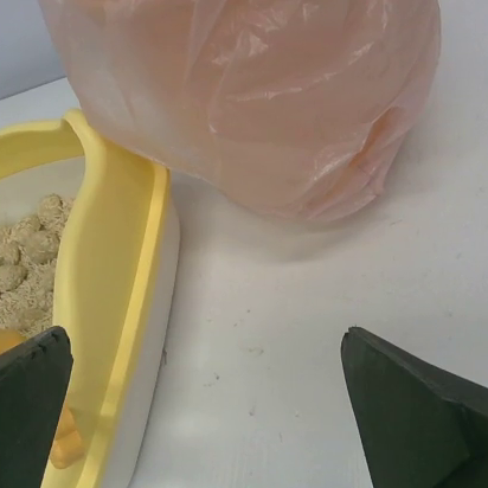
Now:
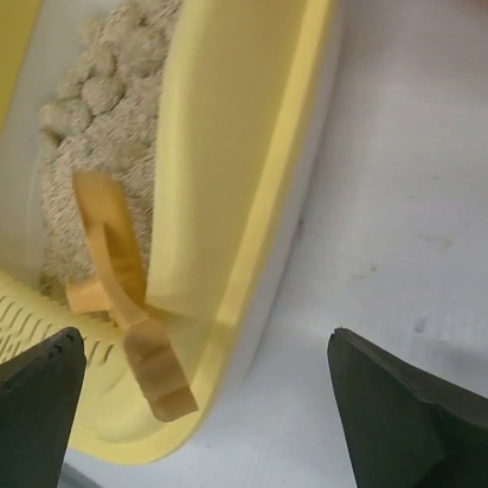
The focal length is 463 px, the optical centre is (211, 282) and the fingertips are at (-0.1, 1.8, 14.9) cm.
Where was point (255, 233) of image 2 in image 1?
[125, 348]
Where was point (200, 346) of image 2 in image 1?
[89, 433]
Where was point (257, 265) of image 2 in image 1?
[128, 371]
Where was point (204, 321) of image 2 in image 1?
[91, 414]
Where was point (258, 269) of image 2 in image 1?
[129, 374]
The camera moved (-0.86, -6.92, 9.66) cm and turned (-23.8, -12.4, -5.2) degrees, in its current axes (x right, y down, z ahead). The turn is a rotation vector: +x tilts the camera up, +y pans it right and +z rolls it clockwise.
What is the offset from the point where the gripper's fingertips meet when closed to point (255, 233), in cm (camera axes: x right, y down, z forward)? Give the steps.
In image 1: (125, 348)
Lens distortion: small
Corrected for the turn = (125, 348) rotated by (23.8, 12.4, 5.2) degrees = (230, 148)
Shift in y = 148 - 233 = -85 px
Pixels from centre = 148 - 282 = -134 px
Depth = (focal length * move down - pixels from centre * move ahead) / shift = (463 * (-6.92) - (-134) * 9.66) / (-85) = (-3203.96 - (-1294.44)) / (-85) = -1909.52 / (-85) = 22.5 cm
Right of the camera = (x - centre x) * depth / focal length = (255 - 211) * 22.5 / 463 = 2.1 cm
Down from the camera = (y - centre y) * depth / focal length = (233 - 282) * 22.5 / 463 = -2.4 cm
Offset = (right, down, depth) - fingertips = (2.1, -2.4, 22.5) - (-0.1, 1.8, 14.9) = (2.2, -4.2, 7.6) cm
Is that point where the fingertips would close? no
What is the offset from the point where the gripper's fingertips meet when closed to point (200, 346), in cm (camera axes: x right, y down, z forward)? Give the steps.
In image 1: (89, 433)
Lens distortion: small
Corrected for the turn = (89, 433) rotated by (23.8, 12.4, 5.2) degrees = (192, 227)
Shift in y = 227 - 346 = -119 px
Pixels from centre = 227 - 282 = -55 px
Depth = (focal length * move down - pixels from centre * move ahead) / shift = (463 * (-6.92) - (-55) * 9.66) / (-119) = (-3203.96 - (-531.3)) / (-119) = -2672.66 / (-119) = 22.5 cm
Right of the camera = (x - centre x) * depth / focal length = (200 - 211) * 22.5 / 463 = -0.5 cm
Down from the camera = (y - centre y) * depth / focal length = (346 - 282) * 22.5 / 463 = 3.1 cm
Offset = (right, down, depth) - fingertips = (-0.5, 3.1, 22.5) - (-0.1, 1.8, 14.9) = (-0.4, 1.3, 7.6) cm
Is that point where the fingertips would close? no
